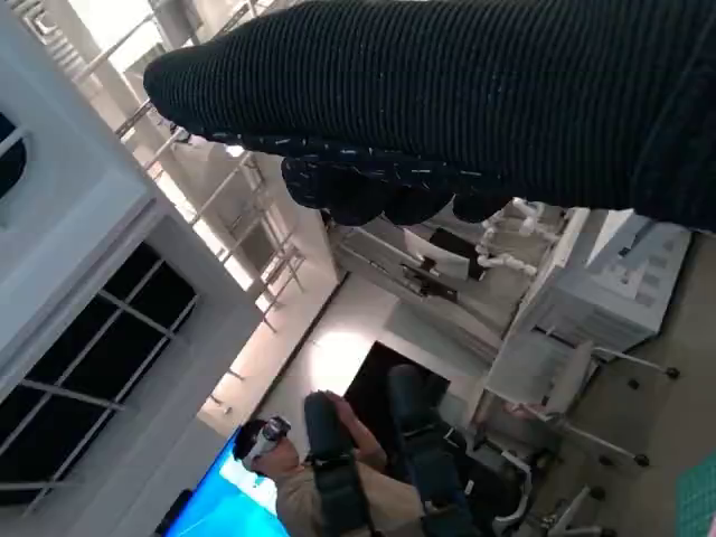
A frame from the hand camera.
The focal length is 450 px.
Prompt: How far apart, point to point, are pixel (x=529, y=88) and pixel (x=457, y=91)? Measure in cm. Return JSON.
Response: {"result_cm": 1.0}

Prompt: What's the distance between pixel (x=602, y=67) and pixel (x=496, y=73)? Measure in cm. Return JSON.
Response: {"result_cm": 1.4}

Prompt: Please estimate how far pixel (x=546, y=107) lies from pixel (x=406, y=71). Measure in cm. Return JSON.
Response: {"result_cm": 2.2}

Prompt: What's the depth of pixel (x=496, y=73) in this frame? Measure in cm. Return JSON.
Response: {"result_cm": 6.6}

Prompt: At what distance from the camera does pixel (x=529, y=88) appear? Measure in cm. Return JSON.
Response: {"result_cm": 6.4}

